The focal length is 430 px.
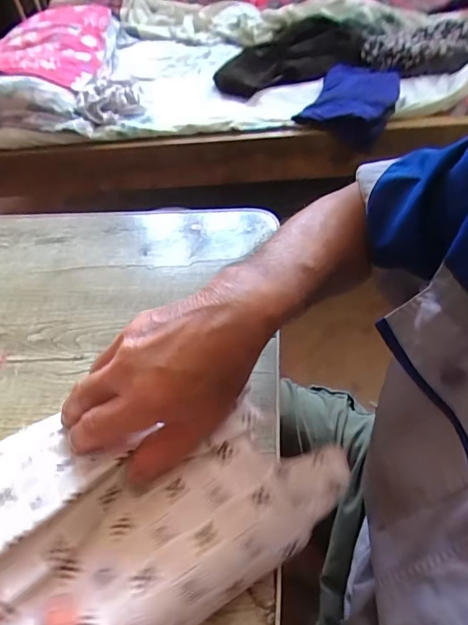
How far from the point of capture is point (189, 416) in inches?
10.34

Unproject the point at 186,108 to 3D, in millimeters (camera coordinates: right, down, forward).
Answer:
(-122, -522, 1098)

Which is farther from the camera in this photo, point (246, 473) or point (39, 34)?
point (39, 34)

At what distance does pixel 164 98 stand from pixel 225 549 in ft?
3.785

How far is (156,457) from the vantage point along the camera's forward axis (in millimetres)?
274

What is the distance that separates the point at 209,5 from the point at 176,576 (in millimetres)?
1647

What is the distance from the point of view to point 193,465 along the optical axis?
11.17 inches

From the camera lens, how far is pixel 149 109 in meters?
1.107

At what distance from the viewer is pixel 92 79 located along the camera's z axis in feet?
3.791

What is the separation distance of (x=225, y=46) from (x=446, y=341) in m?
1.312

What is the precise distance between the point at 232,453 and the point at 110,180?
96.8cm

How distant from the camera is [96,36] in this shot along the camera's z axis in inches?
54.19

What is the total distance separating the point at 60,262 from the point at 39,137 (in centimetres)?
70.7

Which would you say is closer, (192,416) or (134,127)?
(192,416)

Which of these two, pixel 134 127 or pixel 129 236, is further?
pixel 134 127

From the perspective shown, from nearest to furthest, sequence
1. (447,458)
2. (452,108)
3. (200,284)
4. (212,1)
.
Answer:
(447,458) < (200,284) < (452,108) < (212,1)

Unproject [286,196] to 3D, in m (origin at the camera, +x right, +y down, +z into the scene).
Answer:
(0.132, -0.293, 1.091)

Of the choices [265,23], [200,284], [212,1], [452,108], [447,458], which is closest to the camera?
[447,458]

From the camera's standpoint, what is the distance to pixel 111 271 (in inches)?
18.78

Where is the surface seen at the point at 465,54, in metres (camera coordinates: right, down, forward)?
(0.571, -0.635, 1.058)

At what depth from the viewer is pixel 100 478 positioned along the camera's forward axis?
0.272m

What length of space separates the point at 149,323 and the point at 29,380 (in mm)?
182

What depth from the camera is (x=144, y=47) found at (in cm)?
143.0
